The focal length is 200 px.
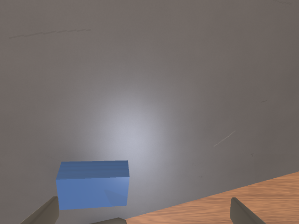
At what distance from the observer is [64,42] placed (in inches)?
4.77

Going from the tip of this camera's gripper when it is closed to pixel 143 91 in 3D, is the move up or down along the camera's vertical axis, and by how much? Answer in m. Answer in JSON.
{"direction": "up", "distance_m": 0.074}

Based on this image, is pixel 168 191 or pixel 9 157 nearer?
pixel 9 157

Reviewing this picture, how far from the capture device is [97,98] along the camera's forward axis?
142 mm

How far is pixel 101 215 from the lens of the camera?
0.20 meters

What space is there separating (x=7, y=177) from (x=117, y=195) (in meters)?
0.09

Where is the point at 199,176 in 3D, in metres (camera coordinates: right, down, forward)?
(0.051, 0.066, 0.200)

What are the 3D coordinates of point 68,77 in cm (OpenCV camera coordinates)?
(-5.4, -2.3, 13.2)

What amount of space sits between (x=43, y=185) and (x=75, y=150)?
0.154 ft

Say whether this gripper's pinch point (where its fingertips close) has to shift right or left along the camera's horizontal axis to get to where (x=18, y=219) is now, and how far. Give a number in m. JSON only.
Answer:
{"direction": "left", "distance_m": 0.122}

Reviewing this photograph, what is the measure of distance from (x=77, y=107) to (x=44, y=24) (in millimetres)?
56

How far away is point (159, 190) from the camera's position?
20.0 centimetres

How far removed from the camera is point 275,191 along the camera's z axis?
238 mm

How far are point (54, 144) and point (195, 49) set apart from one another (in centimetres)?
12.8

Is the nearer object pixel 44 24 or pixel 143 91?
pixel 44 24

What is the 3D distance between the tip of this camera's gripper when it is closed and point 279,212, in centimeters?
23.7

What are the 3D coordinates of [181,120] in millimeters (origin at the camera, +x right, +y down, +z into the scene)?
(26, 7, 164)

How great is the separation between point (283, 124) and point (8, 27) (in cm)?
22.9

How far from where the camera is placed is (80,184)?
0.498 ft

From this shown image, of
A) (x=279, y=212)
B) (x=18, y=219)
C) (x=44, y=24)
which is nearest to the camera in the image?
(x=44, y=24)

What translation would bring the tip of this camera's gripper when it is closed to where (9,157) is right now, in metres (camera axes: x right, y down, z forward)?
(-0.107, -0.023, 0.031)

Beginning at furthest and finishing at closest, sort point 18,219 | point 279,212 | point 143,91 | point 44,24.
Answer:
1. point 279,212
2. point 18,219
3. point 143,91
4. point 44,24

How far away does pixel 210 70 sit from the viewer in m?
0.15

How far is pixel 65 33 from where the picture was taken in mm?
119

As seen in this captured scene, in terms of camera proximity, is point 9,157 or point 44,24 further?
point 9,157

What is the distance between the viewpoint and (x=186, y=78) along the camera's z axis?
0.15 meters

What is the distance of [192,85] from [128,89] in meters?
0.05
